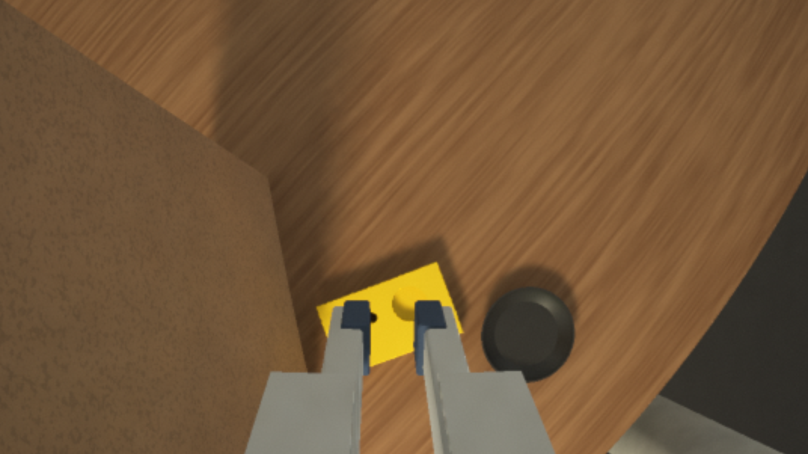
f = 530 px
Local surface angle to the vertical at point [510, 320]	89°
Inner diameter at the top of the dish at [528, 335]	54 mm
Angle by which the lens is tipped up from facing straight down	6°
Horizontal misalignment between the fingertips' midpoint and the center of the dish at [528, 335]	73 mm
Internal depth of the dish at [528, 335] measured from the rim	7 mm
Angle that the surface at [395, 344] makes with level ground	0°
